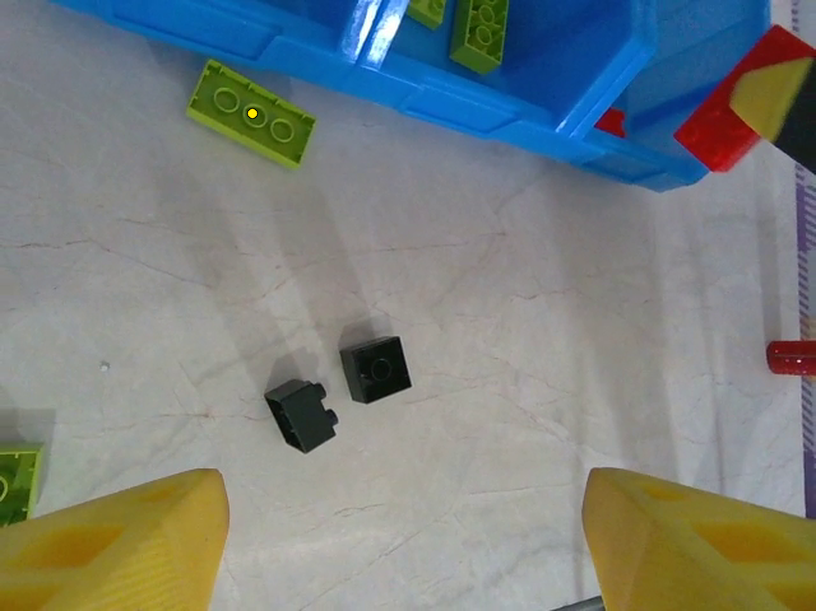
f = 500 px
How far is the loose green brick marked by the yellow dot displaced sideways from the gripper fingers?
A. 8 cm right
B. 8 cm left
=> B. 8 cm left
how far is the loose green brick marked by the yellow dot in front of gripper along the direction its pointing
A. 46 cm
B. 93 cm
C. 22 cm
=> C. 22 cm
